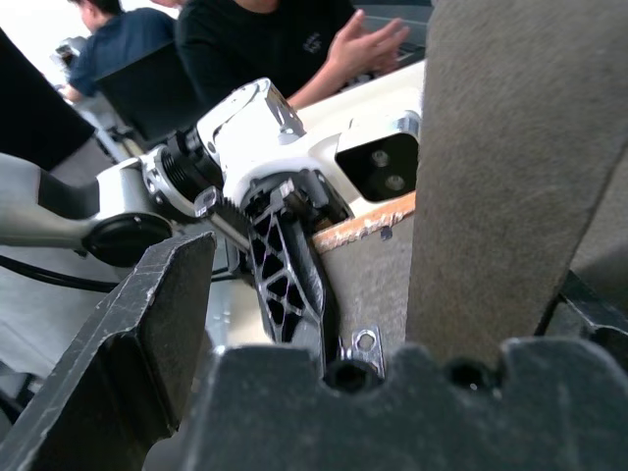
If you measured straight from the spot at pixel <530, 23> to the spot at pixel <309, 137> with a ruler, what would you get? Use a full sentence.
The straight-line distance between the spot at pixel <530, 23> and the spot at pixel <309, 137> is 4.8 inches.

Identify whichever of the spot at pixel <437, 456> and the spot at pixel <470, 260> lies farther from the camera. Use a full sentence.
Of the spot at pixel <437, 456> and the spot at pixel <470, 260>, the one sitting further away is the spot at pixel <470, 260>.

Say how far the spot at pixel <430, 70> is from the spot at pixel <470, 260>. Use a full sentence.
The vector from the spot at pixel <430, 70> to the spot at pixel <470, 260> has a length of 1.4 inches.

Can you tell me whether the spot at pixel <299, 43> or the spot at pixel <309, 137> is closer to the camera? Use a full sentence.
Between the spot at pixel <309, 137> and the spot at pixel <299, 43>, the nearer to the camera turns out to be the spot at pixel <309, 137>.

What's the camera's distance to the spot at pixel <113, 426>? Tell me briefly.
The depth of the spot at pixel <113, 426> is 2.4 inches.

